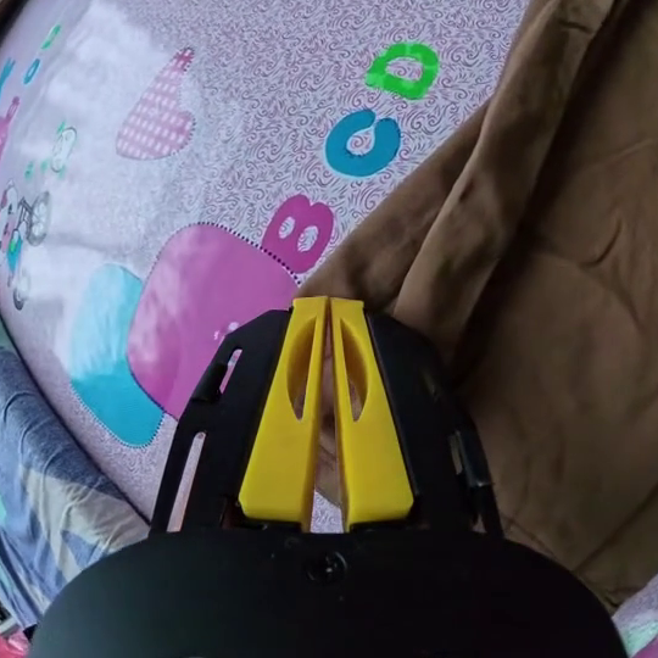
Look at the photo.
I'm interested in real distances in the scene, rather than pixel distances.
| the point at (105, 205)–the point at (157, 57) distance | 136 millimetres |
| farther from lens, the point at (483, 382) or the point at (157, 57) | the point at (157, 57) |
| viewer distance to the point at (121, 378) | 244 millimetres |
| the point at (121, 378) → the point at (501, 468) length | 276 millimetres |
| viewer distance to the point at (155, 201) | 220 millimetres |
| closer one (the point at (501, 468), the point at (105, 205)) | the point at (501, 468) |
